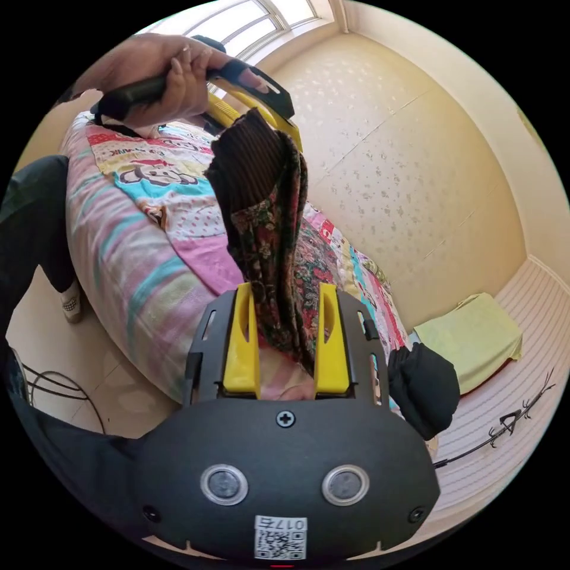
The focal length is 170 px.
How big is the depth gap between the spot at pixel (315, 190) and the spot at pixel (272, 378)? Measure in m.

1.32 m

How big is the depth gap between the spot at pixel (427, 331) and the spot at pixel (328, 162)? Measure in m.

0.27 m

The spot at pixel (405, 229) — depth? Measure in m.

1.41 m

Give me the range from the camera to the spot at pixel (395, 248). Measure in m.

1.53 m

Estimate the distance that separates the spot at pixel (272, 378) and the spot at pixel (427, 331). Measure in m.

2.35 m

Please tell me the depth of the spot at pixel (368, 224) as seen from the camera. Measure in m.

1.52 m

